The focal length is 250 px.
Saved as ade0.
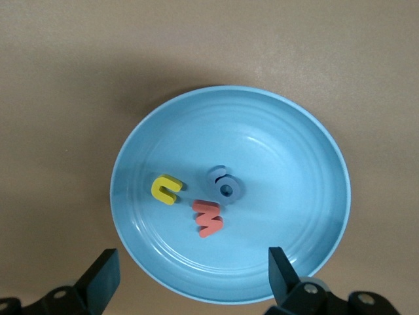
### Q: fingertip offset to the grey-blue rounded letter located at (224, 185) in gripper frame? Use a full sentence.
The TCP reaches the grey-blue rounded letter located at (224, 185) after a tool-frame translation of 0.024 m to the right, 0.030 m up and 0.062 m forward.

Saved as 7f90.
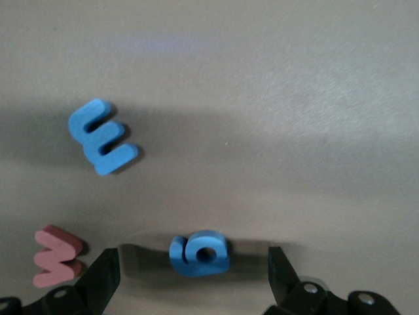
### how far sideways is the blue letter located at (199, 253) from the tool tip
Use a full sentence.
To line the gripper up with the blue letter located at (199, 253), it needs to move 0.004 m to the right.

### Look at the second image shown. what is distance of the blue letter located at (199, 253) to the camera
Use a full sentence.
The z-distance from the camera to the blue letter located at (199, 253) is 0.148 m.

